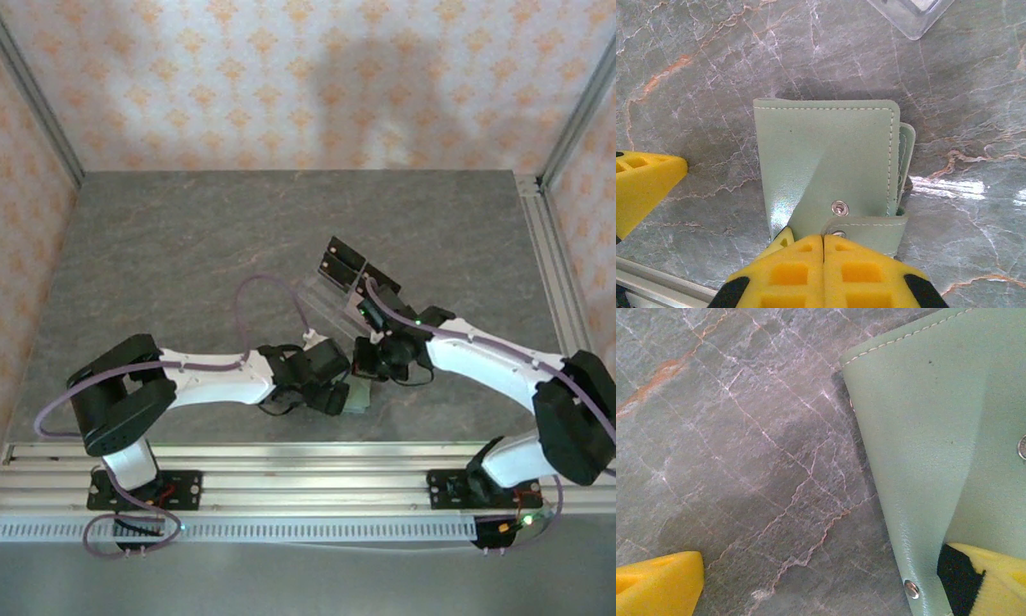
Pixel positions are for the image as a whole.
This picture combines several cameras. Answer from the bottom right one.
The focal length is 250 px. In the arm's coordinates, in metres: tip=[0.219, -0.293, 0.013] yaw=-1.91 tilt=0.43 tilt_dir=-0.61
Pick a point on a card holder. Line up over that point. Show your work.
Card holder: at (924, 436)
Spot straight below the gripper: (819, 551)
Gap right in the image ≈ 0.034 m
Gap up in the image ≈ 0.043 m
Image right, in the arm's axes = (cos(yaw), sin(yaw)) = (cos(-1.91), sin(-1.91)) = (-0.333, -0.943)
Image up, in the arm's axes = (-sin(yaw), cos(yaw)) = (0.943, -0.333)
Move = gap right × image right + gap up × image up = 0.034 × (-0.333, -0.943) + 0.043 × (0.943, -0.333) = (0.029, -0.046) m
Goal = tip + move = (0.219, -0.293) + (0.029, -0.046) = (0.248, -0.339) m
Length of the move = √(0.029² + (-0.046)²) = 0.054 m
Lined up before the move (within 0.02 m)? 0.054 ≥ 0.02, so no
